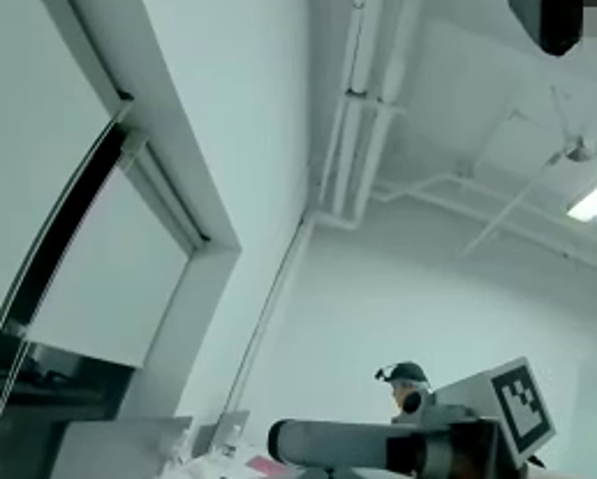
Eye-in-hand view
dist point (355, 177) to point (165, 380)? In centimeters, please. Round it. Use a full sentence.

Point (355, 177) and point (165, 380) are 151 cm apart.

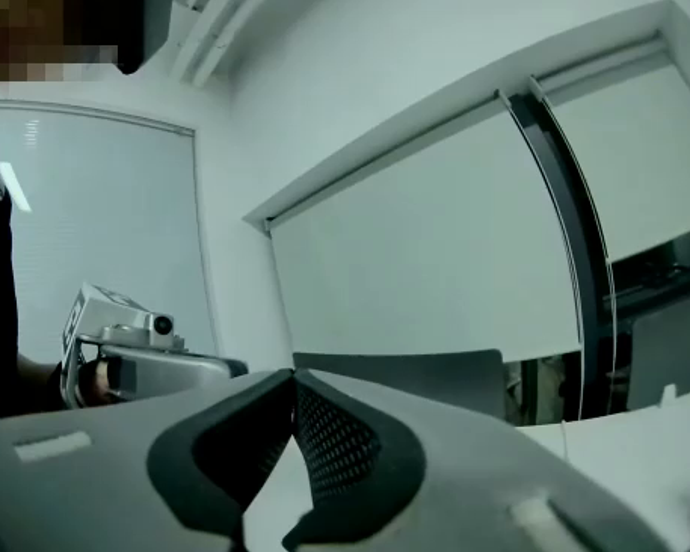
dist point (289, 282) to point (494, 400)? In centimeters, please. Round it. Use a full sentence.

Point (289, 282) and point (494, 400) are 97 cm apart.

